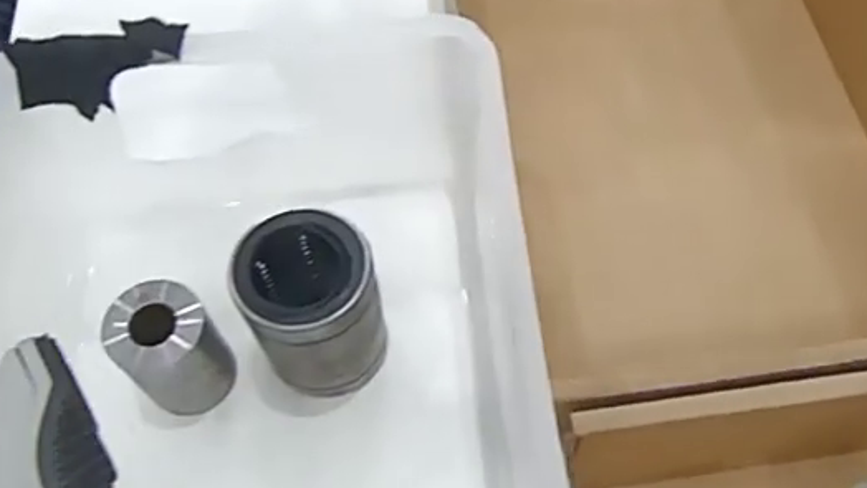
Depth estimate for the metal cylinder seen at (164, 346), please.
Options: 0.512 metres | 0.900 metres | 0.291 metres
0.291 metres
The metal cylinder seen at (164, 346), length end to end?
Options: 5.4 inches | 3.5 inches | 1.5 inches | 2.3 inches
2.3 inches
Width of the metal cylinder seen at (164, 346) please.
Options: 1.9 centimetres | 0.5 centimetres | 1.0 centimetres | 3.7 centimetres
3.7 centimetres
